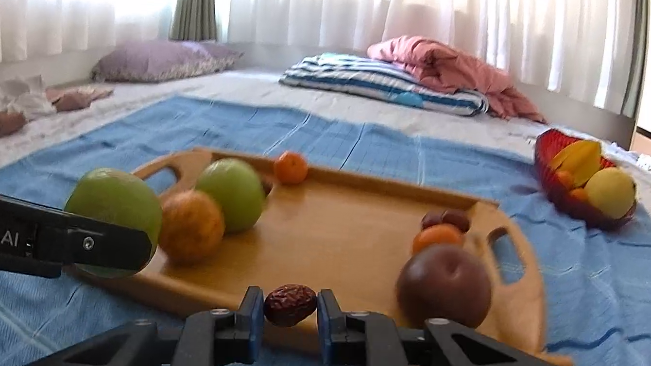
the orange fruit located at 290,169 est. width: 4cm
camera-to-green apple located at 228,180 distance: 29cm
distance from the orange fruit located at 290,169 to the green apple located at 228,180: 12cm
farther one between the red bowl located at 552,141 and the orange fruit located at 290,169: the red bowl
